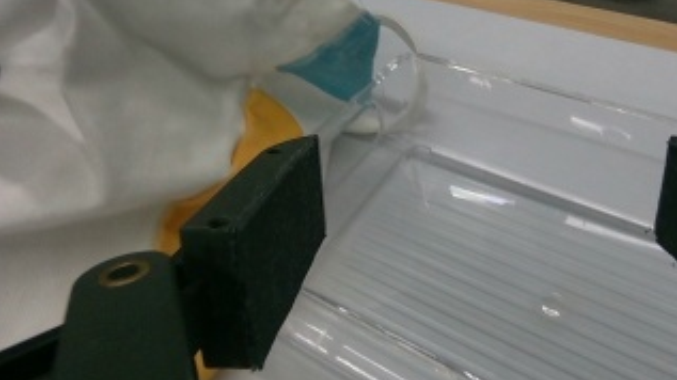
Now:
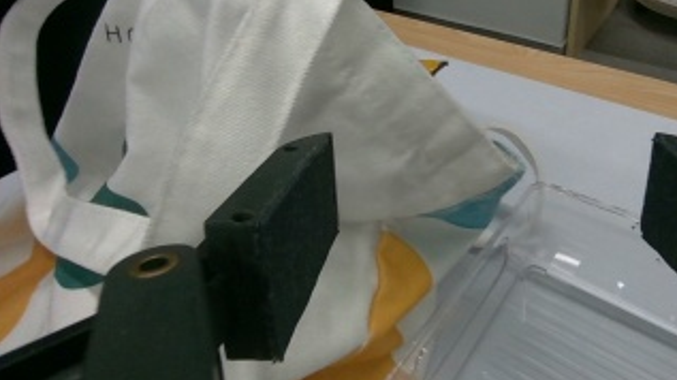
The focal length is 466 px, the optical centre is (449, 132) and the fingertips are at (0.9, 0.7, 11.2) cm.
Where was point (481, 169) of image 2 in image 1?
[327, 7]
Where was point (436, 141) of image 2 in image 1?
out of view
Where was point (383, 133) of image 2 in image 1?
out of view
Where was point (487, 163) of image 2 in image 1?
[333, 1]
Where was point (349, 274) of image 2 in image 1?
[213, 120]
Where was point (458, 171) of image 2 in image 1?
[307, 11]
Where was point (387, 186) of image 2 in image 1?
[241, 27]
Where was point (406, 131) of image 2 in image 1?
out of view
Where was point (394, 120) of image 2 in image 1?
out of view
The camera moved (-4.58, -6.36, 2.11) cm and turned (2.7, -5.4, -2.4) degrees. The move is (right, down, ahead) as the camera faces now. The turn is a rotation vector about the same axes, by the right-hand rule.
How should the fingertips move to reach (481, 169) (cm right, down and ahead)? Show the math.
Same point in image 1: (327, 7)
Lens distortion: small
Corrected for the turn = (327, 7) rotated by (-2.7, 5.4, 2.4) degrees = (379, 29)
Disparity in y = 29 - 169 = -140 px
Pixels from centre = 29 - 132 = -103 px
Depth = (focal length * move down - pixels from centre * move ahead) / disparity = (466 * (-6.36) - (-103) * 2.11) / (-140) = (-2963.76 - (-217.33)) / (-140) = -2746.43 / (-140) = 19.6 cm
Right of the camera = (x - centre x) * depth / focal length = (481 - 449) * 19.6 / 466 = 1.3 cm
Down from the camera = (y - centre y) * depth / focal length = (169 - 132) * 19.6 / 466 = 1.6 cm
From the fingertips = (right, down, depth) - fingertips = (1.3, 1.6, 19.6) - (0.9, 0.7, 11.2) = (0.4, 0.9, 8.4) cm
Would the fingertips close on that exact spot? no
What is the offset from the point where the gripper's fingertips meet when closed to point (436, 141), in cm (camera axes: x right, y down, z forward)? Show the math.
Same point in image 1: out of view, so can't triangulate
Estimated depth: about 19.0 cm
Right of the camera = (x - centre x) * depth / focal length = (436 - 449) * 19.0 / 466 = -0.5 cm
Down from the camera = (y - centre y) * depth / focal length = (141 - 132) * 19.0 / 466 = 0.4 cm
From the fingertips = (right, down, depth) - fingertips = (-0.5, 0.4, 19.0) - (0.9, 0.7, 11.2) = (-1.4, -0.3, 7.8) cm
Would the fingertips close on that exact spot? no
